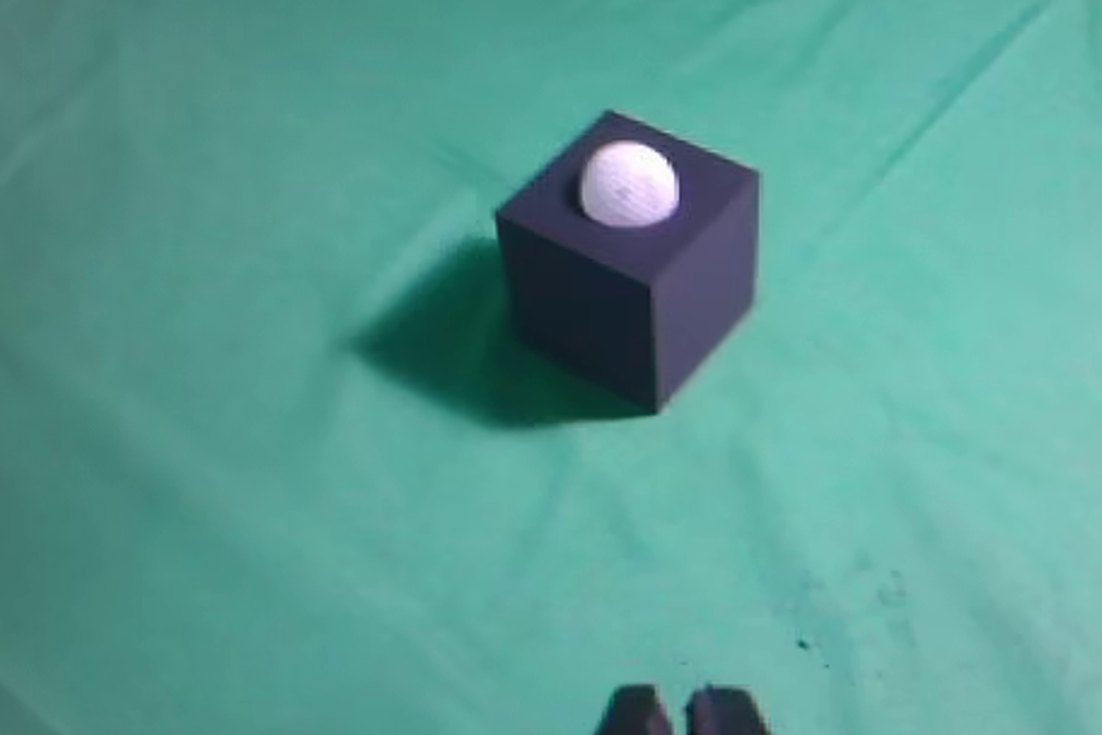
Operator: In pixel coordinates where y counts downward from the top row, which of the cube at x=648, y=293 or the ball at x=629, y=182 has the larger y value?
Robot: the cube
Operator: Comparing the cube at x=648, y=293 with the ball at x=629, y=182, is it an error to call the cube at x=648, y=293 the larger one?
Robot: no
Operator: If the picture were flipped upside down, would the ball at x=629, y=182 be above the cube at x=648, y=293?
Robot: no
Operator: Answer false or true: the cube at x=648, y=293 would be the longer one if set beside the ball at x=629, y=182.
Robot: true
